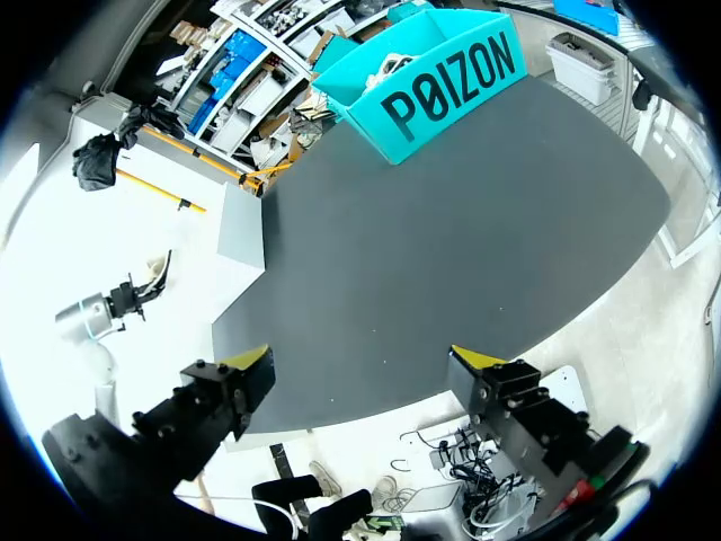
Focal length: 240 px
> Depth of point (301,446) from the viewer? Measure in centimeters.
Around 127.7 centimeters.
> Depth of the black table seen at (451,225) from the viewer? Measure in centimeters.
Around 32.4 centimeters.
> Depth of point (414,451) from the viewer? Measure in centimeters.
Around 79.1 centimeters.
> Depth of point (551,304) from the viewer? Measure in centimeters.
Around 21.8 centimeters.
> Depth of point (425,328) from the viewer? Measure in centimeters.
Around 30.7 centimeters.
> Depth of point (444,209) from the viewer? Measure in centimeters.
Around 33.8 centimeters.
